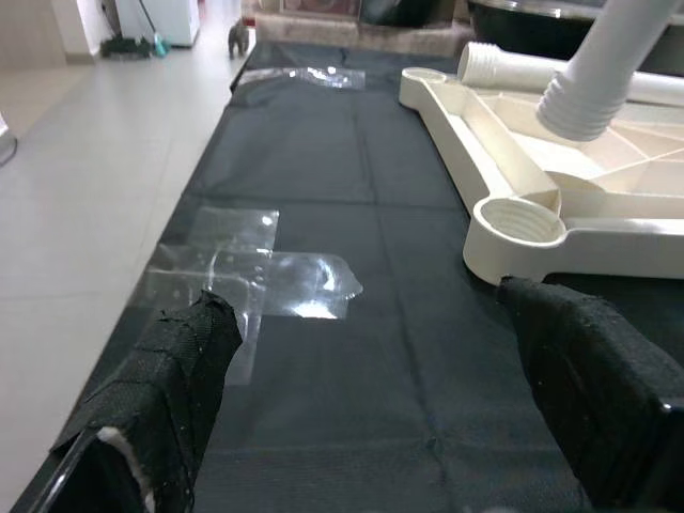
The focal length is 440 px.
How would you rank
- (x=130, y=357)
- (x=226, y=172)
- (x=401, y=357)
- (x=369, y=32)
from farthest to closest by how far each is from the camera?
(x=369, y=32) → (x=226, y=172) → (x=401, y=357) → (x=130, y=357)

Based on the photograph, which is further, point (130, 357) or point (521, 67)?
point (521, 67)

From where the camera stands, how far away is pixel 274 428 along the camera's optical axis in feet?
0.60

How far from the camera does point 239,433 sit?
181 mm

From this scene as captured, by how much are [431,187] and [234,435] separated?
26.5 cm

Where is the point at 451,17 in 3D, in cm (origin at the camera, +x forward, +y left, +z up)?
(110.7, -27.2, 61.6)

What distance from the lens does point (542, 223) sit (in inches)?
10.85

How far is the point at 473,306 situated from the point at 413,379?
7.0cm

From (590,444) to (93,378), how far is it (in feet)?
0.67

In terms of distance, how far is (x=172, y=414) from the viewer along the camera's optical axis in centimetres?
6.8

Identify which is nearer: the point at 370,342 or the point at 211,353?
the point at 211,353

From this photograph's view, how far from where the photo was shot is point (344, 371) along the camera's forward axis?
0.21m

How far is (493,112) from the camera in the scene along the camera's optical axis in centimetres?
44.2

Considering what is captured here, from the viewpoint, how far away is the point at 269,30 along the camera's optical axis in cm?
101.9

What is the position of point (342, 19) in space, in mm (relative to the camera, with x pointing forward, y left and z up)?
(1051, 7, 579)

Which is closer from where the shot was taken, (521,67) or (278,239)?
(278,239)

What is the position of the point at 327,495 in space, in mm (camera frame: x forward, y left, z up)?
(163, 7, -90)

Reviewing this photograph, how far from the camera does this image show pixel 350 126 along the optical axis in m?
0.47

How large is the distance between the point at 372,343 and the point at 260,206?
0.15 m

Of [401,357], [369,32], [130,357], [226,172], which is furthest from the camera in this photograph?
[369,32]

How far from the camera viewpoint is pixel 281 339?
22.4 centimetres

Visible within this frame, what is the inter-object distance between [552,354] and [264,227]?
0.25 m

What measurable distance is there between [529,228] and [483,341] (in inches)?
3.66
